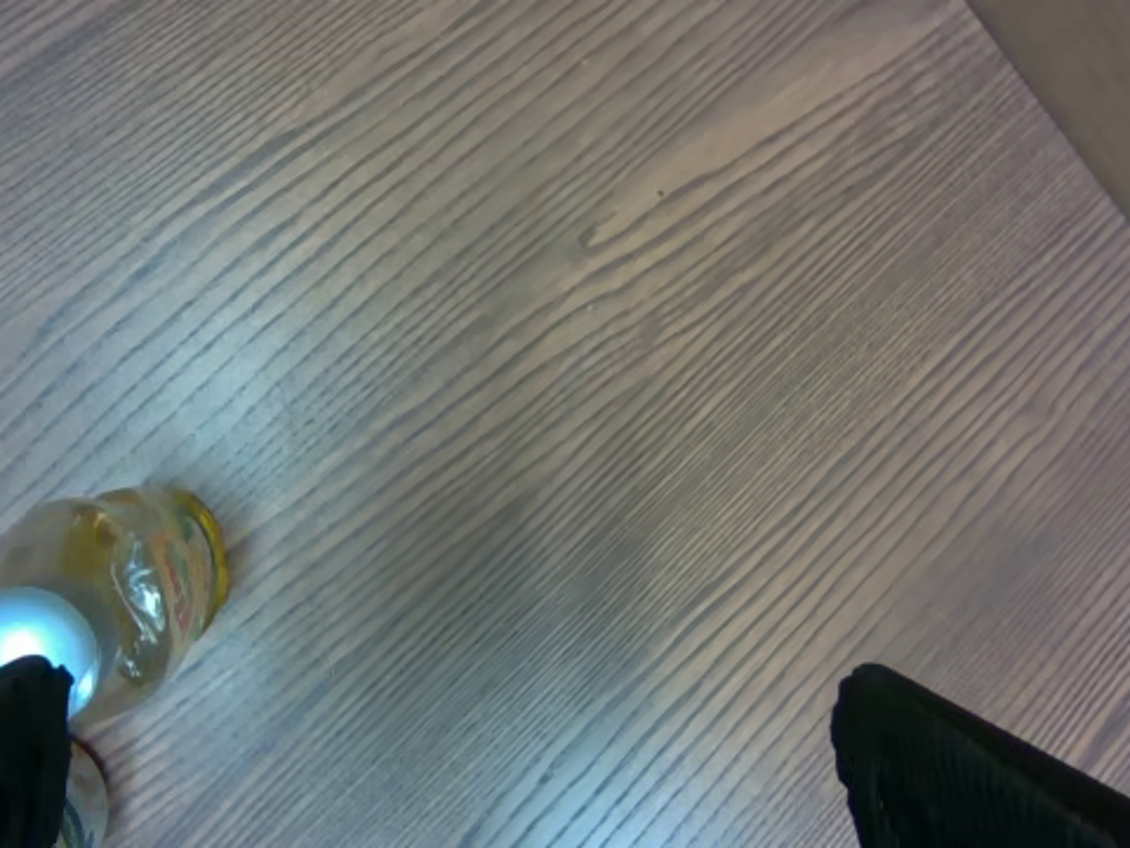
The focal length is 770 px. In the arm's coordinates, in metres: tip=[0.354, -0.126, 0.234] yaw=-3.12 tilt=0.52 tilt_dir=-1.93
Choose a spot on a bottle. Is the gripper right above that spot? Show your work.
Bottle: at (104, 573)
Spot straight below the gripper: (357, 529)
Gap right in the picture ~ -0.070 m
Gap up in the picture ~ 0.002 m
Picture right, in the arm's axes = (cos(yaw), sin(yaw)) = (cos(-3.12), sin(-3.12)) = (-1.000, -0.022)
Picture up, in the arm's axes = (-sin(yaw), cos(yaw)) = (0.022, -1.000)
Move = gap right * picture right + gap up * picture up = -0.070 * (-1.000, -0.022) + 0.002 * (0.022, -1.000) = (0.070, 0.000) m
Goal = tip + move = (0.354, -0.126) + (0.070, 0.000) = (0.424, -0.126) m
Distance to move = sqrt(0.070**2 + 0.000**2) = 0.070 m
Lined up (within 0.02 m)? 0.070 >= 0.02, so no
